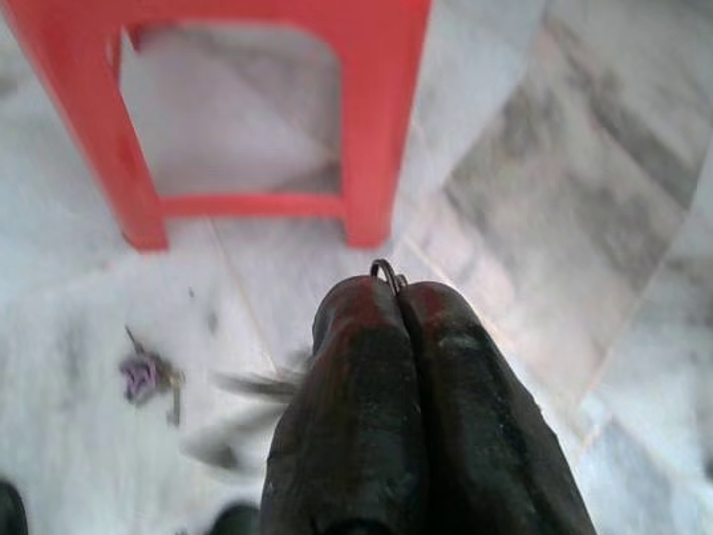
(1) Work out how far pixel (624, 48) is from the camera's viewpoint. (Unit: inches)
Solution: 34.1 inches
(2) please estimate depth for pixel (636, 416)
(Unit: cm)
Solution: 69.9 centimetres
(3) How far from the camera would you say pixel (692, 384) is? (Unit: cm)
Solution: 71.9 centimetres
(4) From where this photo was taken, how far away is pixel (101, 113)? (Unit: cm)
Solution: 42.0 centimetres
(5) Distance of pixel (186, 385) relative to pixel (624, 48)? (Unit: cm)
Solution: 84.6 centimetres
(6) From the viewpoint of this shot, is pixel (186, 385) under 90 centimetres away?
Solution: yes
